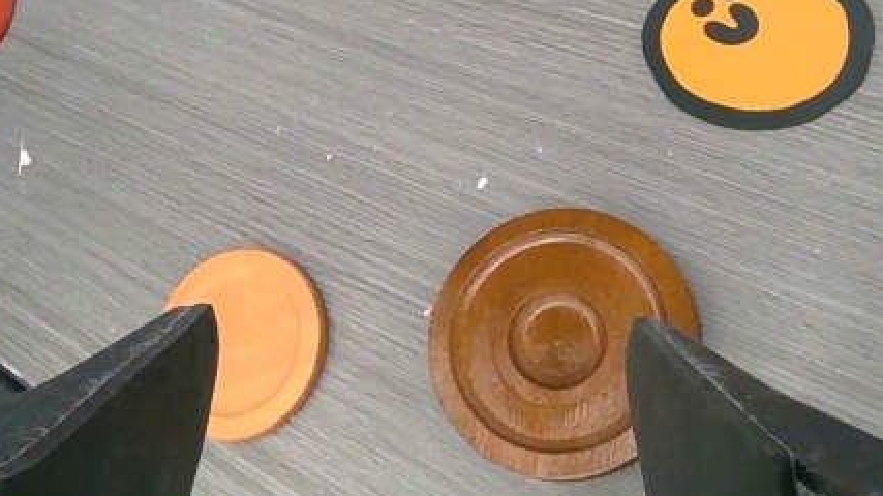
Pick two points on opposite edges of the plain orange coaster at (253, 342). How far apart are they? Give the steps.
True span: about 9.0 cm
Opposite edges: (226, 250), (284, 425)
Span in pixels = sqrt((284 - 226)^2 + (425 - 250)^2) = 184 px
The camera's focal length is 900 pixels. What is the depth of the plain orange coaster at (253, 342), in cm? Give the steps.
Distance from the camera = focal length * true span / span in pixels = 900 * 9.0 / 184 = 44.0 cm
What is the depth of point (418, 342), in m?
0.389
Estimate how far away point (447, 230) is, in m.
0.399
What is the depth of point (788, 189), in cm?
35.0
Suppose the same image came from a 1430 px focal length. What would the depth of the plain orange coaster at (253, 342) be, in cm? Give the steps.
Distance from the camera = focal length * true span / span in pixels = 1430 * 9.0 / 184 = 69.9 cm
